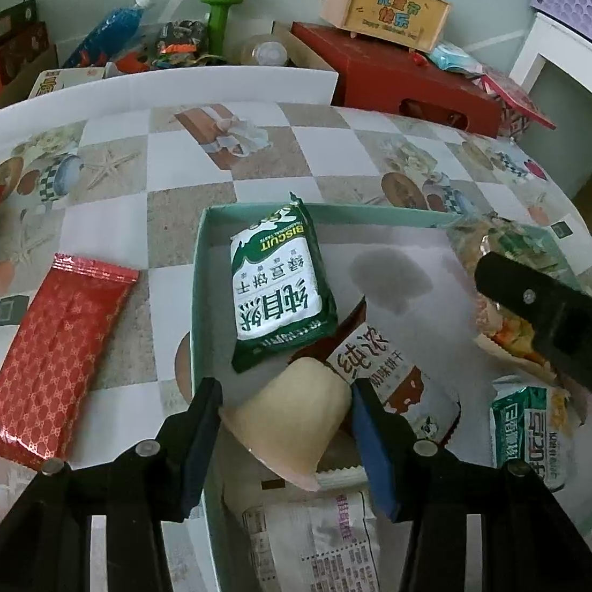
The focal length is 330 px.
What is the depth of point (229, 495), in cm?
11.5
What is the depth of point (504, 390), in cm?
14.3
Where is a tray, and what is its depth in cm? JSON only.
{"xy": [199, 309], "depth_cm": 14.2}
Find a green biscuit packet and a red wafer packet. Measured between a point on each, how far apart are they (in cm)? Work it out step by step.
Green biscuit packet: at (279, 288), depth ≈ 14.0 cm
Red wafer packet: at (57, 358), depth ≈ 13.1 cm
Offset in the image plane ≈ 11.3 cm
Depth offset = 14.0 − 13.1 = 0.9 cm
Distance = √(offset in the image plane² + depth offset²) = √(11.3² + 0.9²) = 11.3 cm
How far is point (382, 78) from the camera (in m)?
0.354
